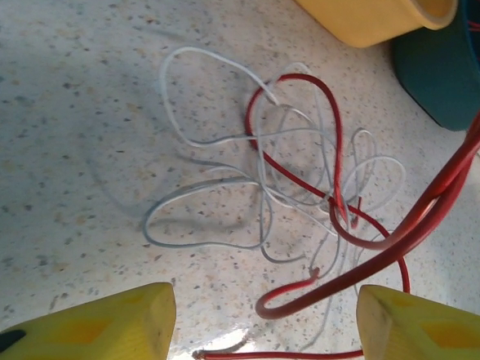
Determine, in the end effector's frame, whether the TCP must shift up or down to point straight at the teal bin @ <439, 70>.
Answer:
Up.
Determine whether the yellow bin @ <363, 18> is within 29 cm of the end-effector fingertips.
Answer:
Yep.
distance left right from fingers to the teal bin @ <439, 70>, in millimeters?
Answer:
Right by 139 mm.
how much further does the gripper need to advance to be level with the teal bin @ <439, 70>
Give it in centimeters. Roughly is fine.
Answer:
Approximately 20 cm.
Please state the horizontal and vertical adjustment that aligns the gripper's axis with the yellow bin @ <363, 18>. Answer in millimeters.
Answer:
Right by 62 mm, up by 76 mm.
